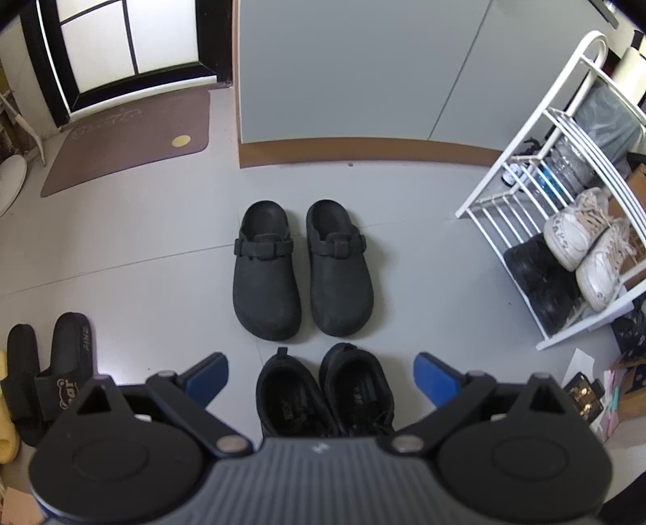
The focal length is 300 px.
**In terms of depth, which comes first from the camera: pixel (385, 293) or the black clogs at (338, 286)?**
the black clogs at (338, 286)

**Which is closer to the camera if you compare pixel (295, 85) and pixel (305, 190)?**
pixel (295, 85)

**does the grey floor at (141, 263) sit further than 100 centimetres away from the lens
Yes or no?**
no

